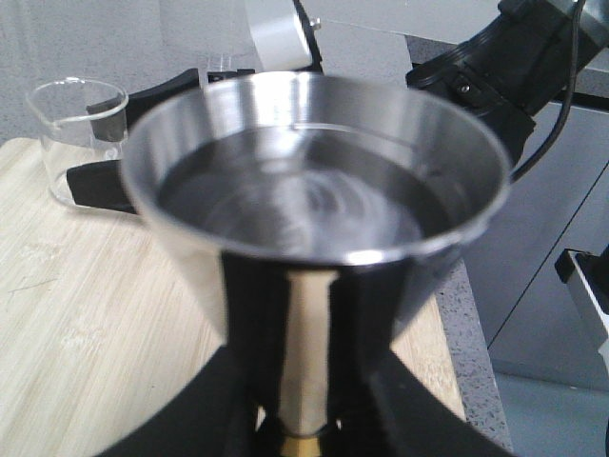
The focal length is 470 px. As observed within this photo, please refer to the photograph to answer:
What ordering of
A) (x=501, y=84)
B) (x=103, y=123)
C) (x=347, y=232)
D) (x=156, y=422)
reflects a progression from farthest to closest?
(x=501, y=84), (x=103, y=123), (x=347, y=232), (x=156, y=422)

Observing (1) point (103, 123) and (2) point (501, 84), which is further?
(2) point (501, 84)

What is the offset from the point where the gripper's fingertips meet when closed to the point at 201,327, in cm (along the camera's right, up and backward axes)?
(-4.9, -2.3, -10.7)

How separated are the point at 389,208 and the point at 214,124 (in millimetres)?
33

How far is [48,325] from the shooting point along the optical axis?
8.36 inches

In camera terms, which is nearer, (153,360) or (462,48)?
(153,360)

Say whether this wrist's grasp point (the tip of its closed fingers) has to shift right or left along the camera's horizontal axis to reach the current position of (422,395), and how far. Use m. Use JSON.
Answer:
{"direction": "right", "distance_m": 0.018}

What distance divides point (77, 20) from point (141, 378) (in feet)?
1.64

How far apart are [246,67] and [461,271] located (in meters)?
0.34

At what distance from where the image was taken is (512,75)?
0.874 feet

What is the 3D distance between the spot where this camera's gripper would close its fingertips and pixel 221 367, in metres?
0.04

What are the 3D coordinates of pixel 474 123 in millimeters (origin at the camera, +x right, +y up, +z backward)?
(25, 13, -69)

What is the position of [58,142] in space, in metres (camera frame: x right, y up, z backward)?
(-0.128, 0.035, -0.245)

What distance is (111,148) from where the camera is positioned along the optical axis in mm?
261

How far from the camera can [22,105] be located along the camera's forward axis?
0.39 metres

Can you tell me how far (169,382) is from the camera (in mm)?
199

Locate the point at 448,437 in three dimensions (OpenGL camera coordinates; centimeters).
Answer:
(1.9, -3.0, -6.2)

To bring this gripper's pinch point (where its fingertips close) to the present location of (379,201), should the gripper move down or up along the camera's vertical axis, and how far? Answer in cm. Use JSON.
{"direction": "up", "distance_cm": 3.4}

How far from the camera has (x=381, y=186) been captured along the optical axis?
83mm

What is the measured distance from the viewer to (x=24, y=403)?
0.18m

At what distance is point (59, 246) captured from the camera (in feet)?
0.82

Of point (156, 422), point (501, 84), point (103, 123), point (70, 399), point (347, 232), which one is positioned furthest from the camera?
point (501, 84)

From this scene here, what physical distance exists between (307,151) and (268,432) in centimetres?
4.5

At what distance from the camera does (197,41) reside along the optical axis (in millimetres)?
561

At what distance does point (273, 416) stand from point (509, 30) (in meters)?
0.26

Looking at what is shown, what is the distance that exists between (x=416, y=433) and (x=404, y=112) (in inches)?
1.89
